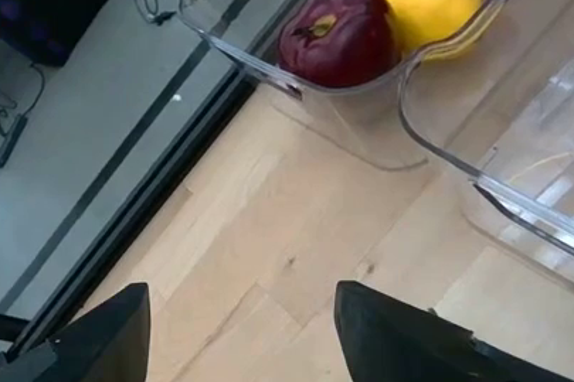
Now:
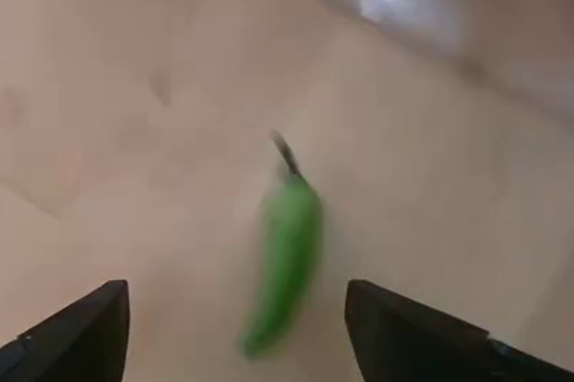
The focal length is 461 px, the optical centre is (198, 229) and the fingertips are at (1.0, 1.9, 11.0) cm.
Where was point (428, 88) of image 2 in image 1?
[540, 293]
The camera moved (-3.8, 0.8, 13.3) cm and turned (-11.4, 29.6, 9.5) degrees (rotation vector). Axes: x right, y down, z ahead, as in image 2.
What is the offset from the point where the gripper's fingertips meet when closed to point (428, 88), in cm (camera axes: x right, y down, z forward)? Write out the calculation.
Match in image 1: (540, 293)
Lens distortion: small
Without the rotation = (540, 293) rotated by (11.4, -29.6, -9.5) degrees = (253, 167)
Parallax in x = 253 - 428 = -175 px
Pixels from centre = 253 - 198 = 55 px
Depth = (focal length * move right - pixels from centre * move ahead) / parallax = (461 * (-3.8) - 55 * 13.3) / (-175) = (-1751.8 - 731.5) / (-175) = -2483.3 / (-175) = 14.2 cm
Right of the camera = (x - centre x) * depth / focal length = (428 - 198) * 14.2 / 461 = 7.1 cm
Down from the camera = (y - centre y) * depth / focal length = (88 - 229) * 14.2 / 461 = -4.3 cm
From the fingertips = (right, down, depth) - fingertips = (7.1, -4.3, 14.2) - (1.0, 1.9, 11.0) = (6.1, -6.2, 3.2) cm
Is that point where the fingertips would close? no
